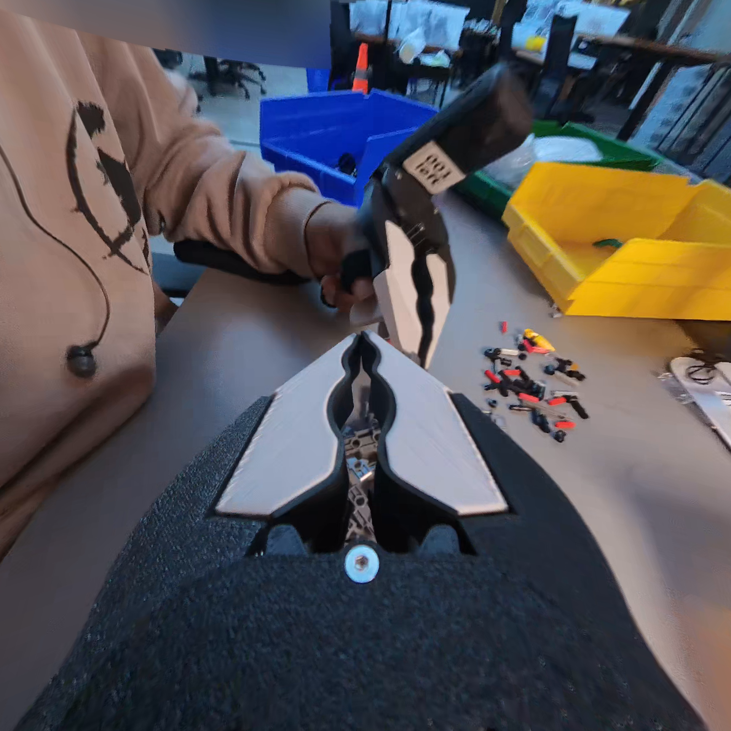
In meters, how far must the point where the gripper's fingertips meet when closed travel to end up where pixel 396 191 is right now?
0.127

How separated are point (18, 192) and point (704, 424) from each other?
537mm

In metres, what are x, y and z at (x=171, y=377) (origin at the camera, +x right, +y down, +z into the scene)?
(-0.158, 0.010, 0.251)

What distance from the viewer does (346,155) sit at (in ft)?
1.830

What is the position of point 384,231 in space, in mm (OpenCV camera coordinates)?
(12, -86, 197)

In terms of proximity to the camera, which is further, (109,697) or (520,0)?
(520,0)

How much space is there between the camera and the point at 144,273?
24.9 cm

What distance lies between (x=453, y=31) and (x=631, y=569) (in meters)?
3.064

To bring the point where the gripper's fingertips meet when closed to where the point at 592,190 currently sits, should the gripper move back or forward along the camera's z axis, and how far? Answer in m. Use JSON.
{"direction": "forward", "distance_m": 0.291}

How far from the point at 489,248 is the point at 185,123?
399 mm

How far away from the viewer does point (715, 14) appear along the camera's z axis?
362.1 cm

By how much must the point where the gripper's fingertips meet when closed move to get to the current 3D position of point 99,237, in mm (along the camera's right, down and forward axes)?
(-186, -75, 61)

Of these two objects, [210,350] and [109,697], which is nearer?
[109,697]

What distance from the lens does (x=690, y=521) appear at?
0.221 m

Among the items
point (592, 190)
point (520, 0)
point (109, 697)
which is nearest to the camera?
point (109, 697)

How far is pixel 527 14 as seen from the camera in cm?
411.6

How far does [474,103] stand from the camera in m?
0.180

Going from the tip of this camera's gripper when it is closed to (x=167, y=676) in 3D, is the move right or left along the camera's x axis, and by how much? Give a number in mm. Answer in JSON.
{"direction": "left", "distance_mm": 26}

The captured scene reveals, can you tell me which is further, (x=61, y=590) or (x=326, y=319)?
(x=326, y=319)

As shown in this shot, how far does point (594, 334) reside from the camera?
13.85 inches

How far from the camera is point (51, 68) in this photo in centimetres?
18.5

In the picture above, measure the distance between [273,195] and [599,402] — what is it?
0.358 meters

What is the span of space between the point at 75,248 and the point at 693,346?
0.594m

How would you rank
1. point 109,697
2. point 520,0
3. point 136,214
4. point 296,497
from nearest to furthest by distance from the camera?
point 109,697, point 296,497, point 136,214, point 520,0

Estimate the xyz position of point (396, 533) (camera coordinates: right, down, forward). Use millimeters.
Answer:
(19, 106, 193)

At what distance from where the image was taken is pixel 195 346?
10.81 inches
